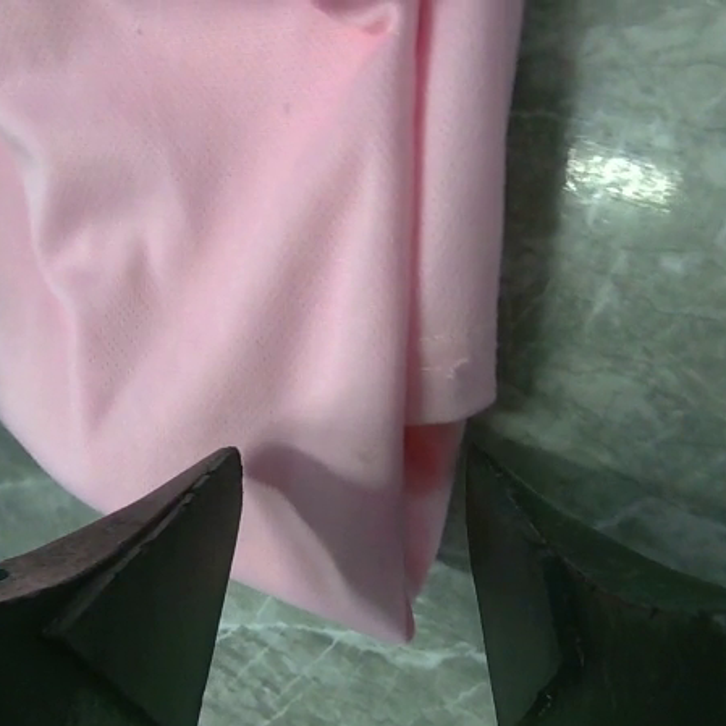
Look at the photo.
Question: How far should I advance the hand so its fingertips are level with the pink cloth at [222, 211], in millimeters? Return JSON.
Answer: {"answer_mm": 43}

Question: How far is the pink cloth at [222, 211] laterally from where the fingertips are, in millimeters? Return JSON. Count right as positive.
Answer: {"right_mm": -30}

